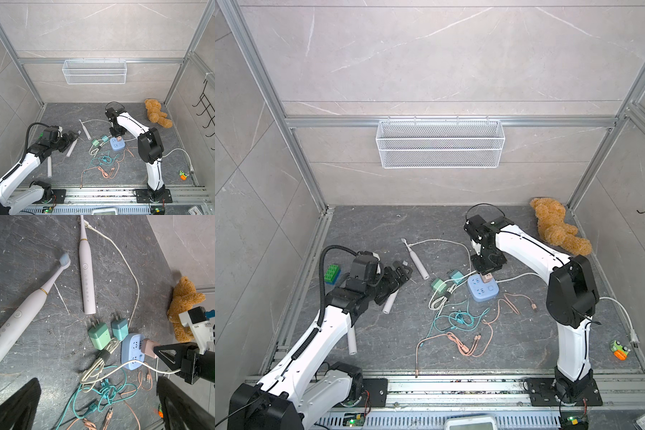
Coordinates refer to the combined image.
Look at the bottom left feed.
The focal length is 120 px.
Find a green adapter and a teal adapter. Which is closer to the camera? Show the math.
Green adapter: at (99, 335), depth ≈ 25.8 cm
Teal adapter: at (119, 328), depth ≈ 30.6 cm
Depths: 25.8 < 30.6
Closer: green adapter
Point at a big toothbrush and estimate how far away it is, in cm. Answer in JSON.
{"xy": [7, 333], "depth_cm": 15.3}
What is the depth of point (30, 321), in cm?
17.5
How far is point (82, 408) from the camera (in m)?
0.27
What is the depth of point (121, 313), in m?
0.35
